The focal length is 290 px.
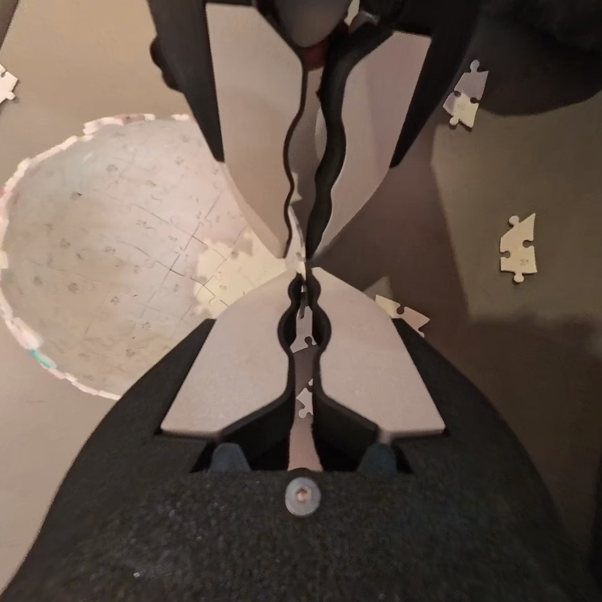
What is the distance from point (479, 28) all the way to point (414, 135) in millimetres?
185

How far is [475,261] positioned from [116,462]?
223mm

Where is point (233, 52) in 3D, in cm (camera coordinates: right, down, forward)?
(-1.9, -7.0, 8.1)

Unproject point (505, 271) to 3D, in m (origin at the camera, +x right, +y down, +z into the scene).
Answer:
(0.144, -0.021, 0.201)

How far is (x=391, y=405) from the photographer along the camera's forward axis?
0.224 ft

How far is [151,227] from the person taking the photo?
0.584 ft

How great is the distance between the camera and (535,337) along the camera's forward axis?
7.85 inches

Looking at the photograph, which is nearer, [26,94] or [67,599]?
[67,599]

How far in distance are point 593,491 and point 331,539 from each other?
0.869 feet

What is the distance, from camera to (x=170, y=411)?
0.07 m

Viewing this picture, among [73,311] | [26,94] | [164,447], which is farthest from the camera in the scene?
[26,94]

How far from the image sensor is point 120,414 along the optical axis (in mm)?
68

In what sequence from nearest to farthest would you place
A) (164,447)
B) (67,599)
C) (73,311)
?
(67,599) < (164,447) < (73,311)

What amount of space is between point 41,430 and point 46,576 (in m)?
0.25

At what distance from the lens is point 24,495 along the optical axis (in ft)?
0.75

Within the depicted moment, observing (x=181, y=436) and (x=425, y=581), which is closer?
(x=425, y=581)

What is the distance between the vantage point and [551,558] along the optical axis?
0.149 feet

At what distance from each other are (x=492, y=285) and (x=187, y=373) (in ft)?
0.68

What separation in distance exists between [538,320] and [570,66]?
0.589ft

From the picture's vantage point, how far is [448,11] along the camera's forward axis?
3.19 inches

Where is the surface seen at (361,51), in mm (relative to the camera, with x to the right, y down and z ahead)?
(19, -76, 86)

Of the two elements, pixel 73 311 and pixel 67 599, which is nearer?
pixel 67 599

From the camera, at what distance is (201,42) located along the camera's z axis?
7.8 cm
